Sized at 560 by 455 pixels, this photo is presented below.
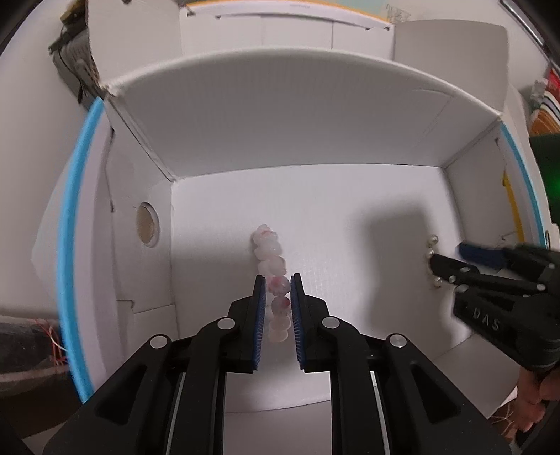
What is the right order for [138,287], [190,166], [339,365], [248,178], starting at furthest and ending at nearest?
1. [248,178]
2. [190,166]
3. [138,287]
4. [339,365]

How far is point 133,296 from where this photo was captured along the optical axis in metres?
0.106

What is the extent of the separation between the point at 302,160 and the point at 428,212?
0.497 feet

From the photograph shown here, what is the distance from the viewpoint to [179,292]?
16.5 cm

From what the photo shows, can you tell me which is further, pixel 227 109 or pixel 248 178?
pixel 248 178

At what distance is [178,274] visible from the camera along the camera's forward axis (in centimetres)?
16.9

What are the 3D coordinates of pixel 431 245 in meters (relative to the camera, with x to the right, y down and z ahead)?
(0.162, 0.018, 0.193)

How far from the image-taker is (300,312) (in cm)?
8.8

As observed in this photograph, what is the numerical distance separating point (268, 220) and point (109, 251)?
0.127m

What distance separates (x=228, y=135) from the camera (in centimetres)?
14.7

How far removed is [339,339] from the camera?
6.8 cm

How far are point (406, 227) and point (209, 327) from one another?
0.200 meters

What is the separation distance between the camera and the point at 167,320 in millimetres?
142

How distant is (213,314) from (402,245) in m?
0.184

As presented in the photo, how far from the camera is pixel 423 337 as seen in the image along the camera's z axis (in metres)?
0.167

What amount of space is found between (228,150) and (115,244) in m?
0.111

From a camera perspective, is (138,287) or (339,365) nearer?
(339,365)

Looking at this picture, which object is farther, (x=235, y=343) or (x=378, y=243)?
(x=378, y=243)

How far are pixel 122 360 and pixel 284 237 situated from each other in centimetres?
15.0

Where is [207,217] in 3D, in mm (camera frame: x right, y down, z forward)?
(-63, -9, 183)

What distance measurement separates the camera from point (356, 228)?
0.190 metres

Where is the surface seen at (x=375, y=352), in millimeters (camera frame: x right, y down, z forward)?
(36, 46, 66)

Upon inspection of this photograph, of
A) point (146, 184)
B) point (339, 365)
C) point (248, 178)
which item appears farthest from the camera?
point (248, 178)
